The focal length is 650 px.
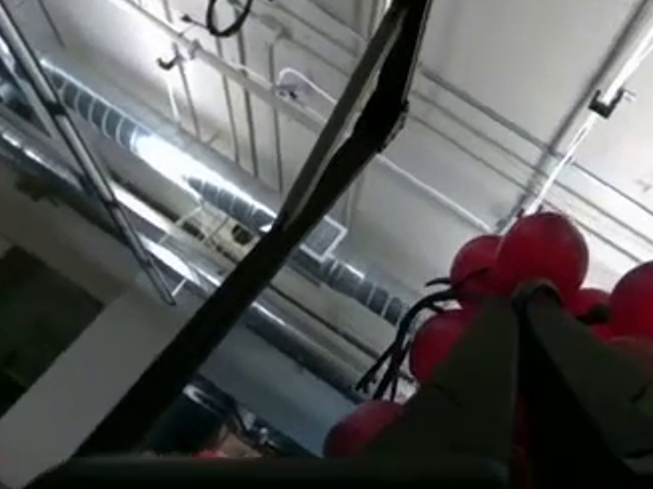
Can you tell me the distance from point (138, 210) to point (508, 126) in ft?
12.749

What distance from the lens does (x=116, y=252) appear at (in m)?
7.127

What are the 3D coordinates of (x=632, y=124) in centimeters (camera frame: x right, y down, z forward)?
(116.7, -45.9, 229.6)

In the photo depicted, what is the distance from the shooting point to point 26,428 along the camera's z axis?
644.5 cm

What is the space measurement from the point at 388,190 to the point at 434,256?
53.5 centimetres

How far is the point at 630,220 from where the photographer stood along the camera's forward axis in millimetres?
2738

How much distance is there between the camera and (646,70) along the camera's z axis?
2.062m

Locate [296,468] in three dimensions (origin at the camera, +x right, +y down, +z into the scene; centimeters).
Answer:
(-0.1, 1.2, 3.6)

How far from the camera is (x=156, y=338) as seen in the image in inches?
268.85

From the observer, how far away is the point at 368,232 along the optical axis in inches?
171.44

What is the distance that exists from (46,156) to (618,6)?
5222mm

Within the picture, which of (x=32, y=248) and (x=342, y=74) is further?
(x=32, y=248)

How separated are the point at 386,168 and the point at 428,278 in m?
0.967

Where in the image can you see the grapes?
(648, 320)

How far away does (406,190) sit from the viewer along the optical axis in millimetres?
3737

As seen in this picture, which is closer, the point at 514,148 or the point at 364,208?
the point at 514,148

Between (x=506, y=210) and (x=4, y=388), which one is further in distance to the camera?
(x=4, y=388)

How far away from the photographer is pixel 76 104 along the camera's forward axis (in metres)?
5.112
